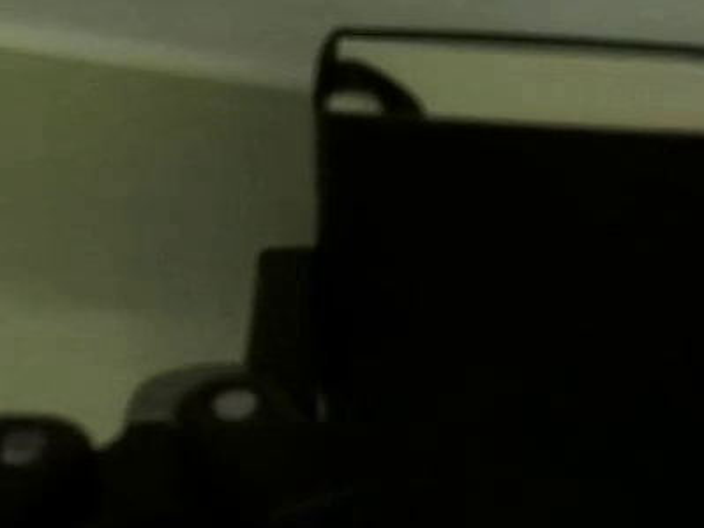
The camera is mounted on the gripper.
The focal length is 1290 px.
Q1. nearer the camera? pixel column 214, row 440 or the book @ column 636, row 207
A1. pixel column 214, row 440

